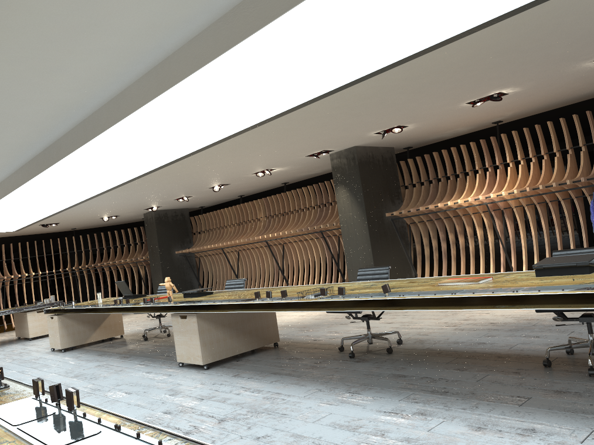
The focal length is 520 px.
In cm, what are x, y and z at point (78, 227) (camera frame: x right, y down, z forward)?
(-681, 15, 1626)

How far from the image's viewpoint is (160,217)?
14629 mm

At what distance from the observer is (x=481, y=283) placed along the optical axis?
3.73 m

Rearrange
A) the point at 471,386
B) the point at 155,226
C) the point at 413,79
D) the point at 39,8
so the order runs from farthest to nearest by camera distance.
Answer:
1. the point at 155,226
2. the point at 413,79
3. the point at 471,386
4. the point at 39,8

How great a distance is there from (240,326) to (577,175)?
513 centimetres

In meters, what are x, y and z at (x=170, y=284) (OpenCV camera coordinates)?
(-1.70, 0.83, 7.04)

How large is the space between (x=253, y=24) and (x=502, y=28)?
2.40m

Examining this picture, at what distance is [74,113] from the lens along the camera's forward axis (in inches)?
194

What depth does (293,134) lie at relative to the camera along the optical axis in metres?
7.36

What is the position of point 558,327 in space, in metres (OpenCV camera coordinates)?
(2.66, 1.07, 5.30)

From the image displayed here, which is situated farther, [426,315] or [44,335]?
[44,335]

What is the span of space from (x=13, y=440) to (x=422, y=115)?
6.67 m

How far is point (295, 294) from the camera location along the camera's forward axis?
5.07m

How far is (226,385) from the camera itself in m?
4.96

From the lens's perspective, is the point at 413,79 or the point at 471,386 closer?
the point at 471,386

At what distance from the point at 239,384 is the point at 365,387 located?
1.30m

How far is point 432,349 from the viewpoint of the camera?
16.9 ft

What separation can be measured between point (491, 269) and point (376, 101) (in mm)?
4015

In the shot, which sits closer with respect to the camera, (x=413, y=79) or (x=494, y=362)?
(x=494, y=362)

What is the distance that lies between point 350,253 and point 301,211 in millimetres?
3154

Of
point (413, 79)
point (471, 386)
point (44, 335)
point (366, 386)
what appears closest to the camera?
point (471, 386)

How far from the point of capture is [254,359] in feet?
19.5

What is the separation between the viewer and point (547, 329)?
529 centimetres
